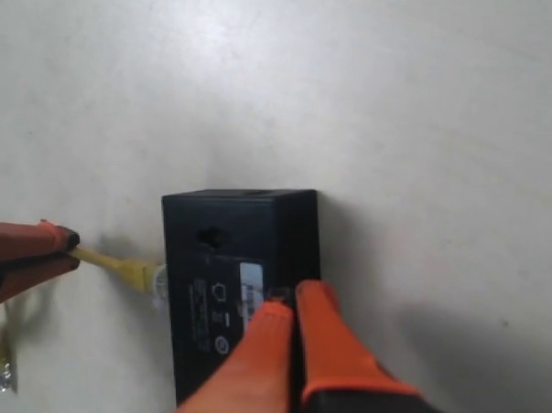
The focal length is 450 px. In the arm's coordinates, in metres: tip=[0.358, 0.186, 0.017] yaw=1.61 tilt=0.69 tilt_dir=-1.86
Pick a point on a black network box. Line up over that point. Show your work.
Black network box: at (241, 246)
Where the gripper would land: (350, 300)
Gap right in the image ≈ -0.015 m
Gap up in the image ≈ 0.022 m
Image right, in the arm's axes = (cos(yaw), sin(yaw)) = (cos(1.61), sin(1.61)) = (-0.039, 0.999)
Image up, in the arm's axes = (-sin(yaw), cos(yaw)) = (-0.999, -0.039)
Move = gap right × image right + gap up × image up = -0.015 × (-0.039, 0.999) + 0.022 × (-0.999, -0.039) = (-0.021, -0.016) m
New position = tip + move = (0.358, 0.186) + (-0.021, -0.016) = (0.337, 0.170) m
Length of the move = √((-0.021)² + (-0.016)²) = 0.026 m
Lined up to begin with (within 0.02 m)? 0.026 ≥ 0.02, so no
